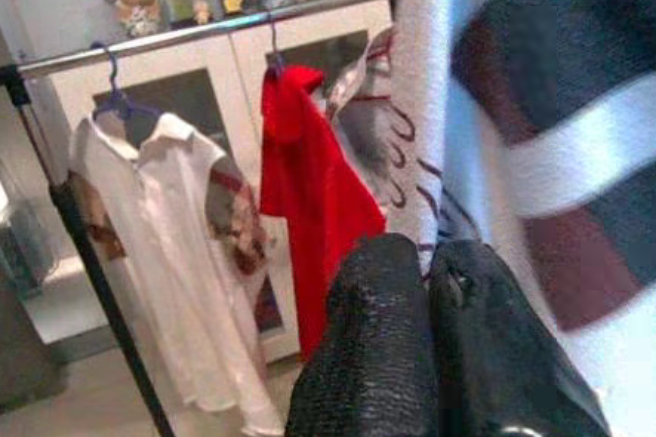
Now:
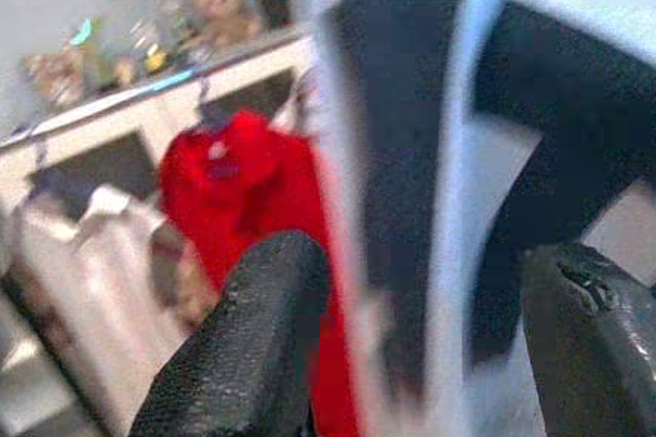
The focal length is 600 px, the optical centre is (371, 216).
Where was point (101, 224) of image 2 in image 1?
[165, 148]
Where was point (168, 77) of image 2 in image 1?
[245, 17]
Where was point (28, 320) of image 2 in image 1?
[82, 230]
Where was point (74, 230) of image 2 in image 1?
[137, 150]
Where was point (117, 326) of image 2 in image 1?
[164, 250]
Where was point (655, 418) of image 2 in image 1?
on the gripper
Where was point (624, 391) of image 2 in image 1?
on the gripper
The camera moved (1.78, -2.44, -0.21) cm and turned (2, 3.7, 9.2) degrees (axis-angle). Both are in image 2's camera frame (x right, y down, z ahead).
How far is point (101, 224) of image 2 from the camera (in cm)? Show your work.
In image 1: (165, 148)
Lens distortion: small
With the camera's turn undone = (165, 148) rotated by (-2, -3.7, -9.2) degrees = (115, 205)
Shift in y = 205 - 224 = -19 px
Pixels from centre = 205 - 216 = -11 px
Depth = (focal length * move down - pixels from centre * move ahead) / shift = (600 * (-2.44) - (-11) * (-0.21)) / (-19) = (-1464 - 2.31) / (-19) = -1466.31 / (-19) = 77.2 cm
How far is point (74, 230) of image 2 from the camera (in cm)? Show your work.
In image 1: (137, 150)
Lens distortion: small
With the camera's turn undone = (137, 150) rotated by (-2, -3.7, -9.2) degrees = (86, 212)
Shift in y = 212 - 230 = -18 px
Pixels from centre = 212 - 216 = -4 px
Depth = (focal length * move down - pixels from centre * move ahead) / shift = (600 * (-2.44) - (-4) * (-0.21)) / (-18) = (-1464 - 0.84) / (-18) = -1464.84 / (-18) = 81.4 cm
